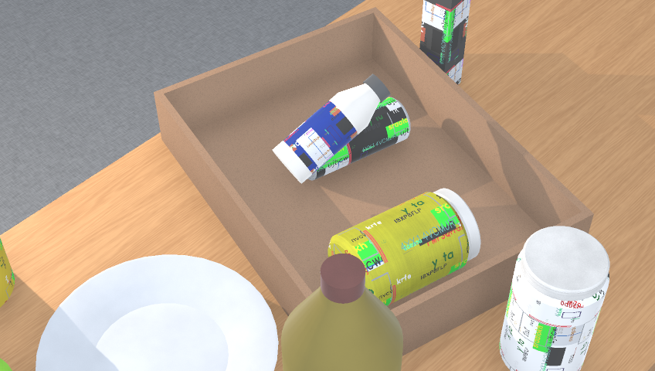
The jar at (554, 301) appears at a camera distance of 875 mm.
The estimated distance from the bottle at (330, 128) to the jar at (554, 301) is 315 mm.
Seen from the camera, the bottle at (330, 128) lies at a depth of 1067 mm.
